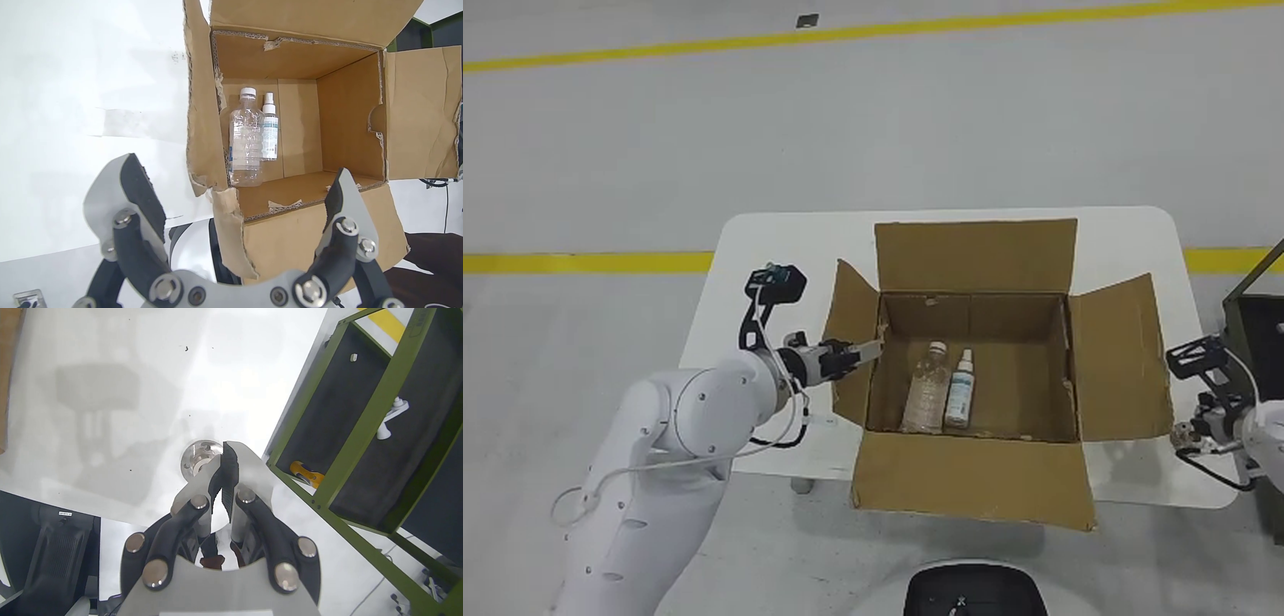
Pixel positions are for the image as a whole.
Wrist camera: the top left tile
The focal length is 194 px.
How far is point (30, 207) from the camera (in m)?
0.28
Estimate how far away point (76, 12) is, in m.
0.29
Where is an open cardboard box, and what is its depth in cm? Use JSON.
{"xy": [349, 118], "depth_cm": 39.4}
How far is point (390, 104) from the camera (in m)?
0.33
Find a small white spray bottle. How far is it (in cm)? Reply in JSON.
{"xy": [269, 129], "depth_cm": 37.4}
